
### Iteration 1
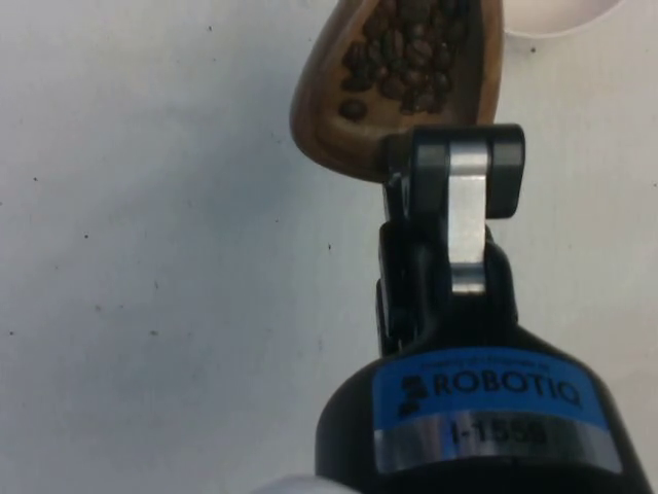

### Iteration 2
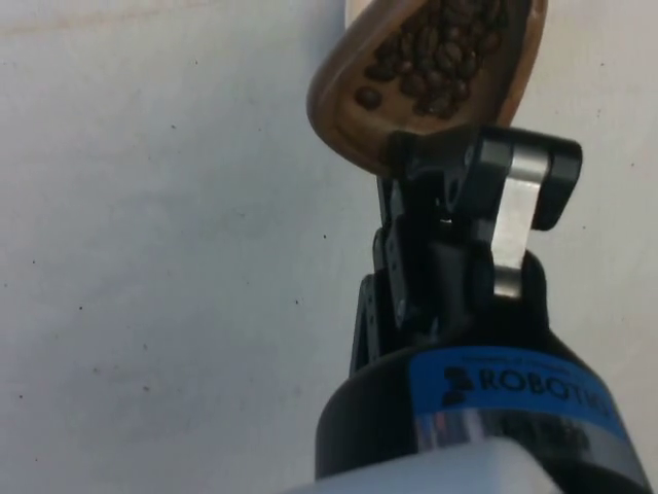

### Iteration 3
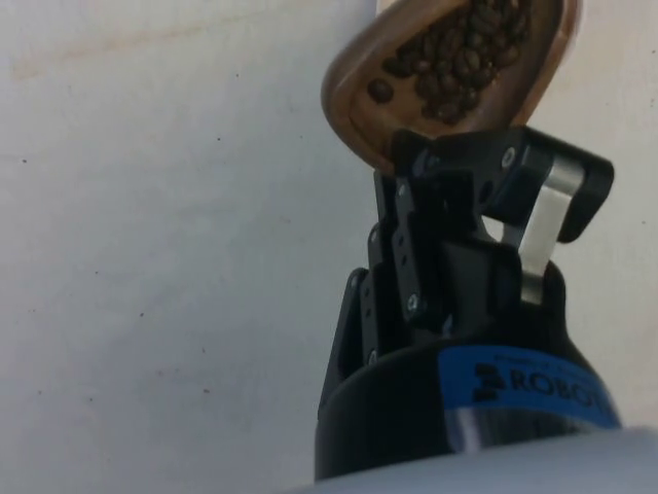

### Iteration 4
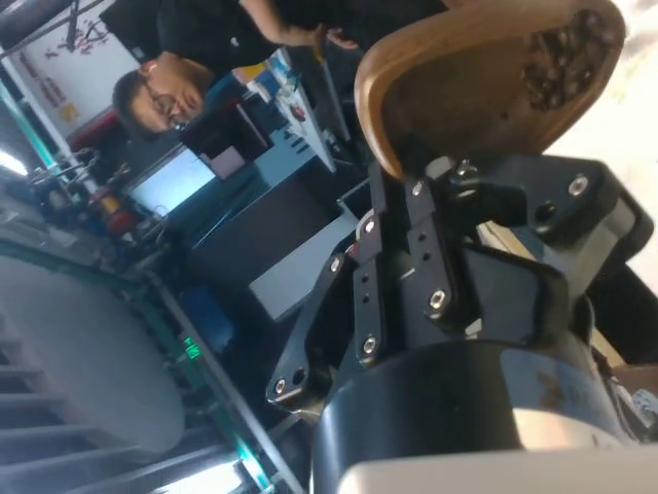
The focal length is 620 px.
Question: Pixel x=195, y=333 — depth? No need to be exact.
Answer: ~4772 mm

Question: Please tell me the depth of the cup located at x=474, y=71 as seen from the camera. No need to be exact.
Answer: ~220 mm

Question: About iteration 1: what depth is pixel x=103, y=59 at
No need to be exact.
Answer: ~381 mm

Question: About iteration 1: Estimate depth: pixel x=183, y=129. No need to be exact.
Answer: ~404 mm

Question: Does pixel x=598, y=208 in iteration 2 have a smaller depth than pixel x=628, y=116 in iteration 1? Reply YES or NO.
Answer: NO

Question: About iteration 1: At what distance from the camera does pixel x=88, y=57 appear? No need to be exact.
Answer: ~380 mm

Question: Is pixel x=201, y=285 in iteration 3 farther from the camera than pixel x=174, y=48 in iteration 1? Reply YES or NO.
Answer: YES

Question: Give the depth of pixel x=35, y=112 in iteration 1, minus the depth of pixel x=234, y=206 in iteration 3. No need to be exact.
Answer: -82 mm

